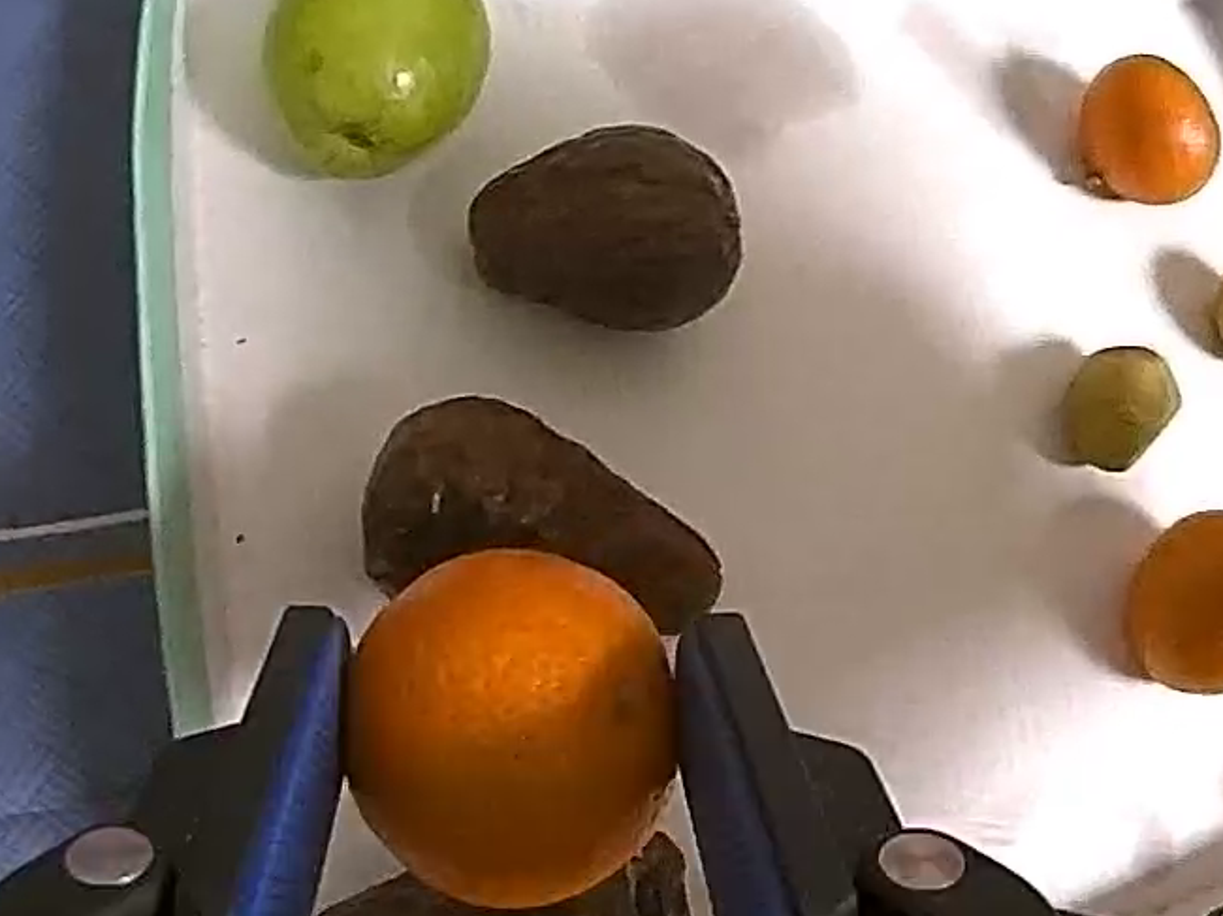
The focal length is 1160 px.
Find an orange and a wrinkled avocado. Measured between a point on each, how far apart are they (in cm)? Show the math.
Orange: pixel (505, 696), depth ≈ 10.4 cm
Wrinkled avocado: pixel (463, 474), depth ≈ 16.1 cm
Difference across the image ≈ 1.5 cm
Depth difference = 16.1 - 10.4 = 5.7 cm
Total distance = √(difference across the image² + depth difference²) = √(1.5² + 5.7²) = 5.9 cm
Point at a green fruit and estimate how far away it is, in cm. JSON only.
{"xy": [381, 25], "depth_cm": 18.0}
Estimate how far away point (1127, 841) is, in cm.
18.6
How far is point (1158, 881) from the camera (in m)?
0.185
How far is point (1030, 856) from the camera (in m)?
0.182
